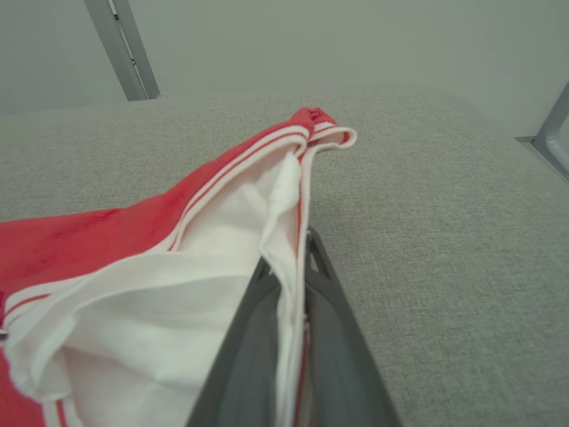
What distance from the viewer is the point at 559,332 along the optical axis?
13.5 centimetres

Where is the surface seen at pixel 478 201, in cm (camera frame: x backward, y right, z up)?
(-19.6, 13.1, 0.8)

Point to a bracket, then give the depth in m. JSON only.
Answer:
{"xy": [558, 155], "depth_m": 0.693}

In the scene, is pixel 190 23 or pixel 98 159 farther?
pixel 190 23

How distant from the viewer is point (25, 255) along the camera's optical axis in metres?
0.159

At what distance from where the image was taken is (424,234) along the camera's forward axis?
0.574 feet

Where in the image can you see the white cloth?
(189, 296)

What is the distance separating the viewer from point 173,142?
0.254m

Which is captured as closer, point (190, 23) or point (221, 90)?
point (190, 23)

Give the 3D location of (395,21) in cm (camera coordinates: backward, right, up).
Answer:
(-55.6, 21.5, 37.0)

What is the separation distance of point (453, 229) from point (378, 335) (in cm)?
8.7

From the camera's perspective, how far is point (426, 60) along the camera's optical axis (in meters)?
0.608

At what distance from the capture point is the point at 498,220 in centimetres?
18.4

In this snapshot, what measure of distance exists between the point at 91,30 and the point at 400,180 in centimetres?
63.8

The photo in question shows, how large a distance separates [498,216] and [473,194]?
0.87 inches

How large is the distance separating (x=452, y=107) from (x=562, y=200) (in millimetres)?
149

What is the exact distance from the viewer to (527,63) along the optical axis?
61.2 centimetres

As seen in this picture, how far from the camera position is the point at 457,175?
0.708ft

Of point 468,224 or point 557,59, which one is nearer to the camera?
point 468,224
